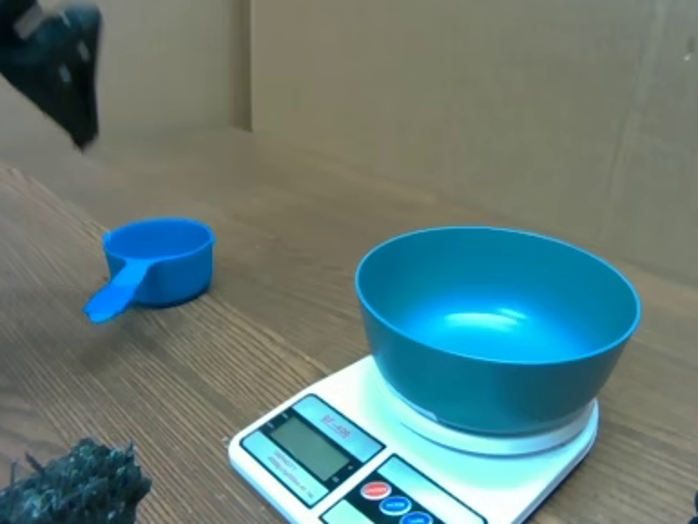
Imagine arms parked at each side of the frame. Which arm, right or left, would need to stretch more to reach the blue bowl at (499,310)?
left
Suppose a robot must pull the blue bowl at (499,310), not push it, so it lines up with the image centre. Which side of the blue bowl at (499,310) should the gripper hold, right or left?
left
